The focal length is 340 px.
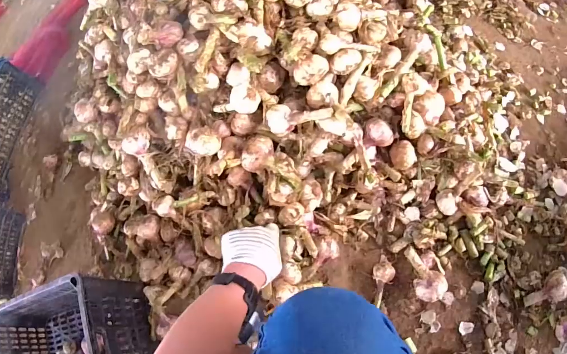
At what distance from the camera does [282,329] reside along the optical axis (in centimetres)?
23.5

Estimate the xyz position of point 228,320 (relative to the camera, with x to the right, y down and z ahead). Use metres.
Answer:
(-0.062, 0.158, 0.354)

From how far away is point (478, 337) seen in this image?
1.689 feet

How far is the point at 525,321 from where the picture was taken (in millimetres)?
496

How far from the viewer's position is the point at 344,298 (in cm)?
25.1

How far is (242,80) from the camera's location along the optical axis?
580 millimetres

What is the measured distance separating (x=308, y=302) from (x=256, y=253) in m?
0.250

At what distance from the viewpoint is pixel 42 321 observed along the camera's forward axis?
69.6 cm

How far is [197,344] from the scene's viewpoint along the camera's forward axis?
0.958 feet

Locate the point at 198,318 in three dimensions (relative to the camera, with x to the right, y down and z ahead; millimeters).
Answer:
(-91, 146, 329)

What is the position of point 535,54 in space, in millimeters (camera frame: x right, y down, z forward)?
(646, -361, 679)

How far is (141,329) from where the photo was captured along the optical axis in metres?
0.629

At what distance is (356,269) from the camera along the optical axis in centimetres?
63.9
